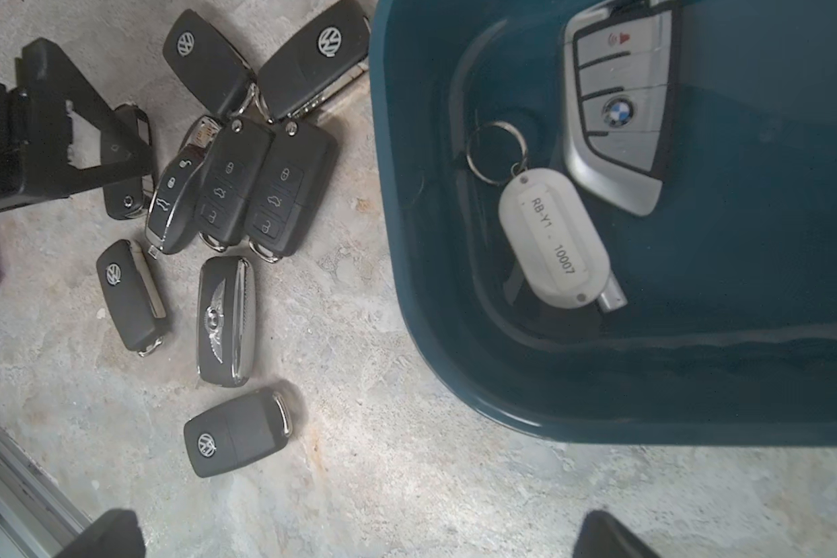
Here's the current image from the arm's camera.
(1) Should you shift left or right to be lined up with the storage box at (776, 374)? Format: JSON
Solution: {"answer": "right"}
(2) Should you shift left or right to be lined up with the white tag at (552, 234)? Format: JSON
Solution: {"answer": "right"}
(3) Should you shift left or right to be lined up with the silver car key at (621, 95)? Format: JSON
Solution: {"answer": "right"}
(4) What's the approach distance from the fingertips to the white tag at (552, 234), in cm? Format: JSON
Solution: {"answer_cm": 10.4}
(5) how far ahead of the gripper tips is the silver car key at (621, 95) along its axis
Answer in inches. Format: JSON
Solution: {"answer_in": 4.6}
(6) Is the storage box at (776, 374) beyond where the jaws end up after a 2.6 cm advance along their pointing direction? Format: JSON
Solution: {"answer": true}
